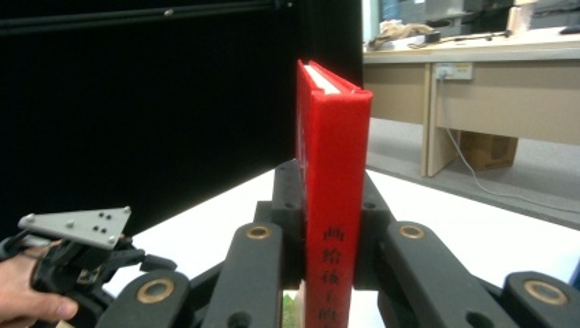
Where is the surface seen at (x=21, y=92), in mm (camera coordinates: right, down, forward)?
(-842, -226, 927)

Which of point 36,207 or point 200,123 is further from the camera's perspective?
point 200,123

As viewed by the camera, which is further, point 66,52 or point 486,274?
point 66,52

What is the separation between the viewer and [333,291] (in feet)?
0.26

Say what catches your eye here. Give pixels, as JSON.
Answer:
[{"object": "red book", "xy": [333, 170]}]

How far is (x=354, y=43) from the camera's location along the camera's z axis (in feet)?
4.66

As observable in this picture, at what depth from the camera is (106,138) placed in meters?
1.10

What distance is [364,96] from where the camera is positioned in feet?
0.20

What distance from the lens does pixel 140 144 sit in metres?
1.18

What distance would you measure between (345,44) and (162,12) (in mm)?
820

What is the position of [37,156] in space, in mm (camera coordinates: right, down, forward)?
(-839, -26, 982)

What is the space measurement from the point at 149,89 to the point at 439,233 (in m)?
1.13

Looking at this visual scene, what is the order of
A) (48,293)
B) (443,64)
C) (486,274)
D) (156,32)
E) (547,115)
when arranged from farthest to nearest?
(443,64), (547,115), (156,32), (486,274), (48,293)

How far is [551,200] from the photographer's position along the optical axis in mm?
1433

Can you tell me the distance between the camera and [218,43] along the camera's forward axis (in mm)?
1292

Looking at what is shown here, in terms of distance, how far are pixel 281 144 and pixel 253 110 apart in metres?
0.26

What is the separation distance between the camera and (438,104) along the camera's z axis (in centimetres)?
159.1

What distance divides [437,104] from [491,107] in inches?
10.25
